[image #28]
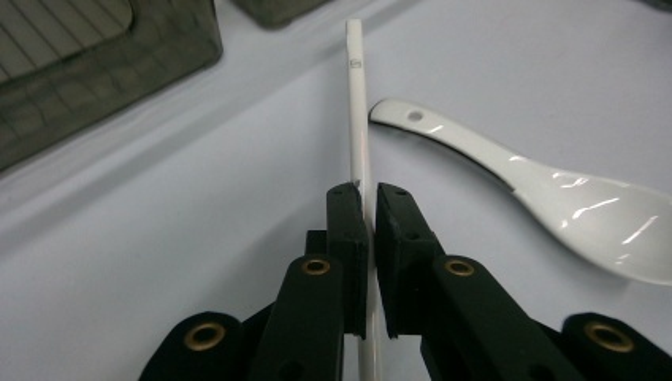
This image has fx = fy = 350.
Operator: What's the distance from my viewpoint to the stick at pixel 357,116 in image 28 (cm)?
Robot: 13.2 centimeters
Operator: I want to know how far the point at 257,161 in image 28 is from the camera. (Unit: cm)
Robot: 14.4 centimeters
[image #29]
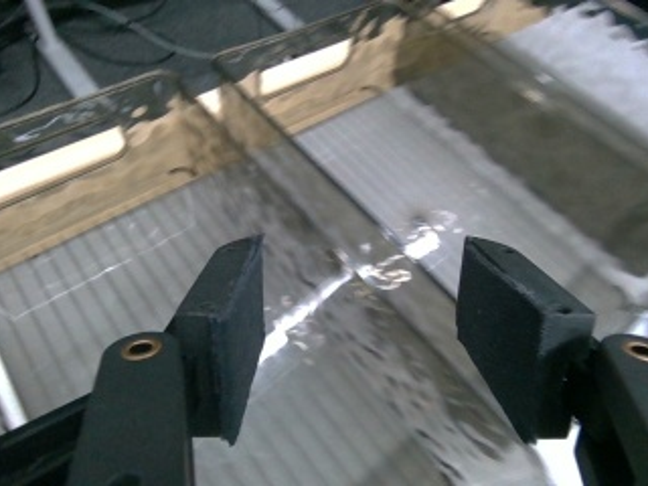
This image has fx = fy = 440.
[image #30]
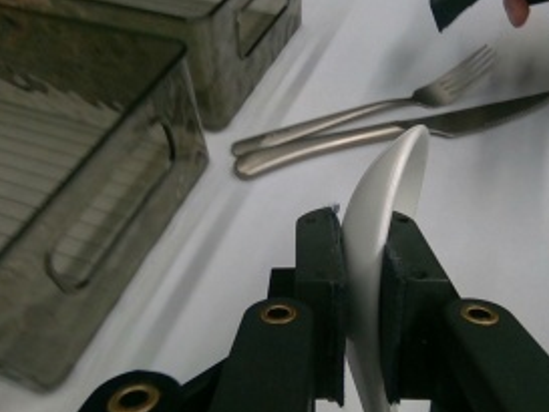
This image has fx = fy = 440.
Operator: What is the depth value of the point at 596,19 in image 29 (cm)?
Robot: 39.3 centimeters
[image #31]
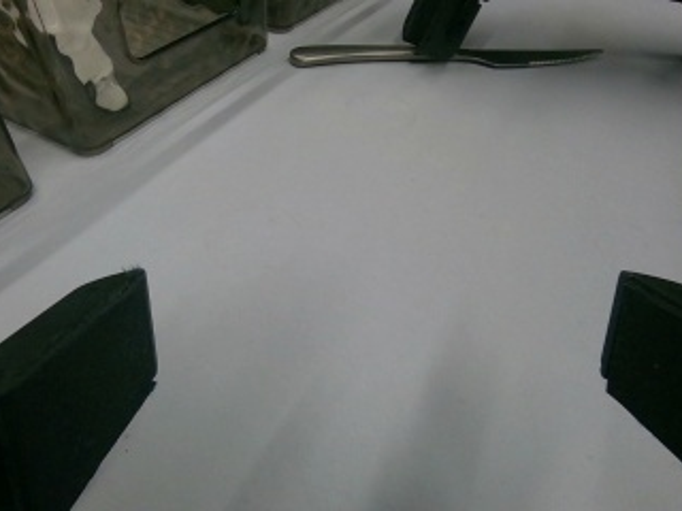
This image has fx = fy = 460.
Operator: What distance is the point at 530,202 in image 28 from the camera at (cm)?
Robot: 13.8 centimeters
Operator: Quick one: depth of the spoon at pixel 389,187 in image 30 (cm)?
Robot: 9.9 centimeters
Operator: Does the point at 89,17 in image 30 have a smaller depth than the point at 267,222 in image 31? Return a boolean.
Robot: false
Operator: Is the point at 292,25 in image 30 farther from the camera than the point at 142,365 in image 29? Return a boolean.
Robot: true
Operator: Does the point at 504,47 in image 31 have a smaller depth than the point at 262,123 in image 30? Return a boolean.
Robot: false
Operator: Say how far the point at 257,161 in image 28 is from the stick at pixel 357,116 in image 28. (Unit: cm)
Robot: 4.6 centimeters
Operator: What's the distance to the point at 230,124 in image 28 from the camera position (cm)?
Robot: 15.1 centimeters
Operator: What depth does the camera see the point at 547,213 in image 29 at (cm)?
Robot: 31.4 centimeters
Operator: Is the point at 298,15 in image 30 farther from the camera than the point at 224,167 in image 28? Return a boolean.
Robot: true
